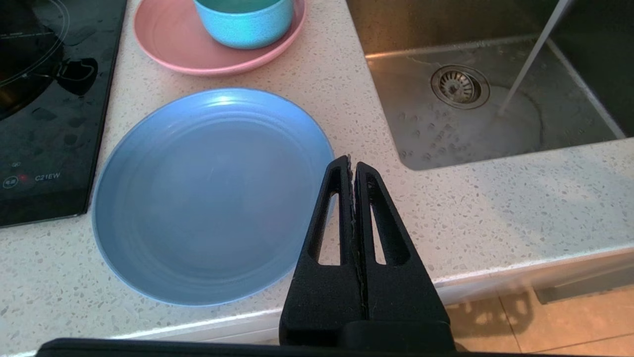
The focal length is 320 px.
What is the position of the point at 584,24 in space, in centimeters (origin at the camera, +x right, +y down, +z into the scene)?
(53.5, -31.9, 64.1)

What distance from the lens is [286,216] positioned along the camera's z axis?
0.923 ft

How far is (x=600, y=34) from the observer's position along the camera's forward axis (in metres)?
0.615

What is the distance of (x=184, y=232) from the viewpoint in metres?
0.278

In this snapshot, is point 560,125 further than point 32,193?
Yes

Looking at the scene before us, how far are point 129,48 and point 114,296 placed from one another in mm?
292

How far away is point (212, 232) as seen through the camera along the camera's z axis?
0.914 feet

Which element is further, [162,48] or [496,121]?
[496,121]

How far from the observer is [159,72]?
36.8 centimetres

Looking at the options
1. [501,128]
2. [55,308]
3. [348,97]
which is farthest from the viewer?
[501,128]

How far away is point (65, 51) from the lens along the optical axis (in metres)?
0.378

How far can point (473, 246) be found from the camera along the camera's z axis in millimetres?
274

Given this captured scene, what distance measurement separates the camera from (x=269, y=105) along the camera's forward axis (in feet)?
1.037

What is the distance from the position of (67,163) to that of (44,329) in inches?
5.90

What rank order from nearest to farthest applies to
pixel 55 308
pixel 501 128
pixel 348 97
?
1. pixel 55 308
2. pixel 348 97
3. pixel 501 128

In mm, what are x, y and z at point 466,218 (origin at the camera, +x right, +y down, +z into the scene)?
(132, 31, 285)

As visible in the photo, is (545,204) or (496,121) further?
(496,121)

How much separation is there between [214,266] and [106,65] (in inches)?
10.97

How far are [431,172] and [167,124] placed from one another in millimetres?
261

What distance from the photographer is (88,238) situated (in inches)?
11.07

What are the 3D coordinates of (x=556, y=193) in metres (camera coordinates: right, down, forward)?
(0.221, 0.009, 0.295)

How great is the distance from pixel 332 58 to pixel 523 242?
27.8cm

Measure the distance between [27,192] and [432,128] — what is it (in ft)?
1.950
